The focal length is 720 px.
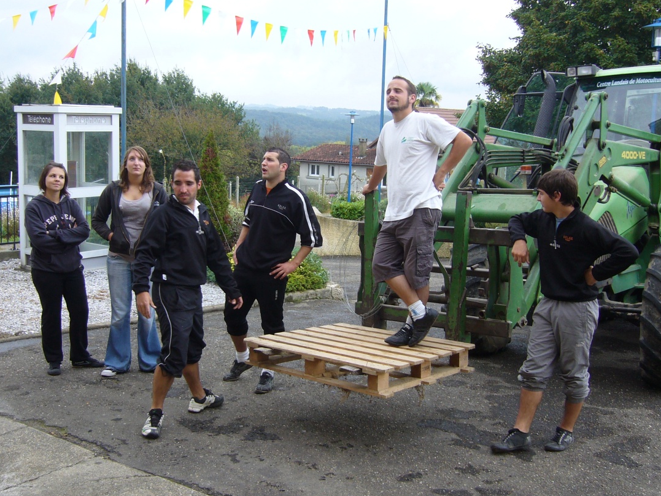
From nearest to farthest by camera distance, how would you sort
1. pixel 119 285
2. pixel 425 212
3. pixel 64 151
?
pixel 425 212 → pixel 119 285 → pixel 64 151

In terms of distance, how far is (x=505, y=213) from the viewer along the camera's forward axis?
18.1ft

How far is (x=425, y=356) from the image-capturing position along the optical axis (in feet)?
14.7

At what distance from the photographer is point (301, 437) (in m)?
4.72

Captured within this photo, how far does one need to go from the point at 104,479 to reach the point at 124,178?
8.74 ft

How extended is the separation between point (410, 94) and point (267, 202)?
1.35 m

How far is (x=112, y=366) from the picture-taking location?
5949mm

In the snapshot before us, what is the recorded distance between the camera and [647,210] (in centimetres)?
654

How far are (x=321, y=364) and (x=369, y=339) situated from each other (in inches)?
20.8

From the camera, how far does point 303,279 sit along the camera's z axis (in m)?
9.96

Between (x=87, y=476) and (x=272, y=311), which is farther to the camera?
(x=272, y=311)

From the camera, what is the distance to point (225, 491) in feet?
12.8

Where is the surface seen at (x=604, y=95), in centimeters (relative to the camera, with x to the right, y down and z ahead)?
(214, -119, 563)

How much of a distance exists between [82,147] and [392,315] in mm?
6978

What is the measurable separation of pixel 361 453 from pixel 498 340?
110 inches

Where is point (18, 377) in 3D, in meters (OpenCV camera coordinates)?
(-2.55, 1.06, 5.79)

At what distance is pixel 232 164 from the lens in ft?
134

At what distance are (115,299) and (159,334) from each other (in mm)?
1676

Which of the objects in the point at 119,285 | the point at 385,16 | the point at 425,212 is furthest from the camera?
the point at 385,16

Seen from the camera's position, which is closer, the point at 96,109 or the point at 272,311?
the point at 272,311

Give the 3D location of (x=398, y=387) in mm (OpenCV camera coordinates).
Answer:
(410, 839, 4346)

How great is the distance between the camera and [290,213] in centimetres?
542
